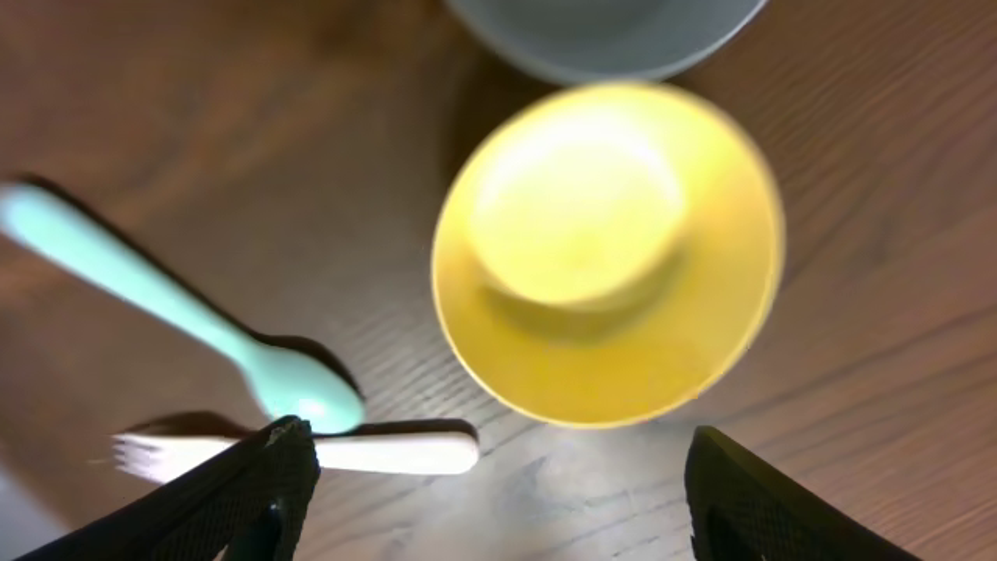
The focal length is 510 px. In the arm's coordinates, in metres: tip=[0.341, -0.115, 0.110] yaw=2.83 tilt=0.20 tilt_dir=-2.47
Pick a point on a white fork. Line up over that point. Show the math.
White fork: pixel (158, 458)
Spot straight below the gripper: (467, 316)
Offset right in the picture ≈ -0.137 m
Offset up in the picture ≈ -0.077 m
Picture right, in the arm's axes = (cos(yaw), sin(yaw)) = (cos(2.83), sin(2.83)) = (-0.952, 0.307)
Picture up, in the arm's axes = (-sin(yaw), cos(yaw)) = (-0.307, -0.952)
Move = offset right · picture right + offset up · picture up = -0.137 · (-0.952, 0.307) + (-0.077) · (-0.307, -0.952) = (0.154, 0.031) m
Target = tip + move = (0.341, -0.115) + (0.154, 0.031) = (0.495, -0.084) m
Length of the move = √(0.154² + 0.031²) = 0.157 m
Lined up to begin with (within 0.02 m)? 0.157 ≥ 0.02, so no
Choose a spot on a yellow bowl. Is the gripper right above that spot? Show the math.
Yellow bowl: pixel (597, 345)
Spot straight below the gripper: (467, 316)
Offset right in the picture ≈ 0.054 m
Offset up in the picture ≈ -0.022 m
Picture right, in the arm's axes = (cos(yaw), sin(yaw)) = (cos(2.83), sin(2.83)) = (-0.952, 0.307)
Picture up, in the arm's axes = (-sin(yaw), cos(yaw)) = (-0.307, -0.952)
Move = offset right · picture right + offset up · picture up = 0.054 · (-0.952, 0.307) + (-0.022) · (-0.307, -0.952) = (-0.045, 0.038) m
Target = tip + move = (0.341, -0.115) + (-0.045, 0.038) = (0.296, -0.077) m
Length of the move = √((-0.045)² + 0.038²) = 0.059 m
Lined up (within 0.02 m)? 0.059 ≥ 0.02, so no
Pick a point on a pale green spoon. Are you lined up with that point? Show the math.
Pale green spoon: pixel (292, 382)
Spot straight below the gripper: (467, 316)
Offset right in the picture ≈ -0.071 m
Offset up in the picture ≈ -0.037 m
Picture right, in the arm's axes = (cos(yaw), sin(yaw)) = (cos(2.83), sin(2.83)) = (-0.952, 0.307)
Picture up, in the arm's axes = (-sin(yaw), cos(yaw)) = (-0.307, -0.952)
Move = offset right · picture right + offset up · picture up = -0.071 · (-0.952, 0.307) + (-0.037) · (-0.307, -0.952) = (0.079, 0.013) m
Target = tip + move = (0.341, -0.115) + (0.079, 0.013) = (0.420, -0.102) m
Length of the move = √(0.079² + 0.013²) = 0.080 m
Lined up (within 0.02 m)? 0.080 ≥ 0.02, so no
